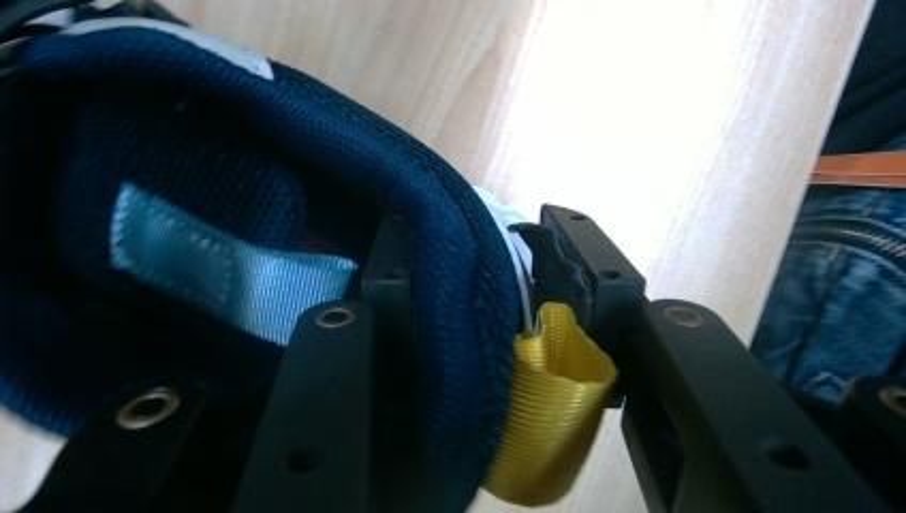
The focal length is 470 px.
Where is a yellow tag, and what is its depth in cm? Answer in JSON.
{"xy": [558, 402], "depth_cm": 7.4}
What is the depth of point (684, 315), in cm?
7.7
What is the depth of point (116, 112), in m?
0.11
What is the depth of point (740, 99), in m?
0.16
